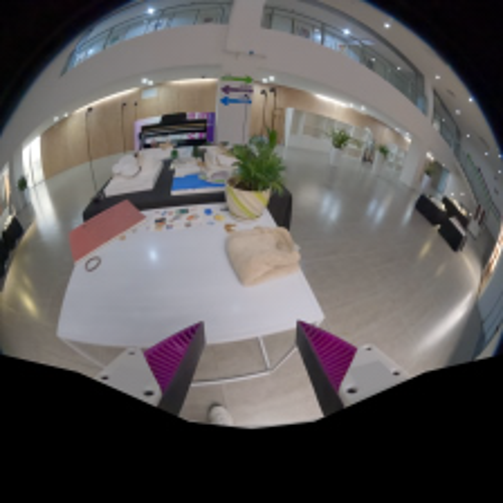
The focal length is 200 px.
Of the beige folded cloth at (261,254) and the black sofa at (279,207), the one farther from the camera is the black sofa.
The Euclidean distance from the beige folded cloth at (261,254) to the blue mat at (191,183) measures 68.2 centimeters.
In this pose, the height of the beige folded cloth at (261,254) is 6.6 centimeters.
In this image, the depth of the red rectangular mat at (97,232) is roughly 63.0 centimeters.
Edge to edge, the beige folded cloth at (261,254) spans 19.7 centimeters.
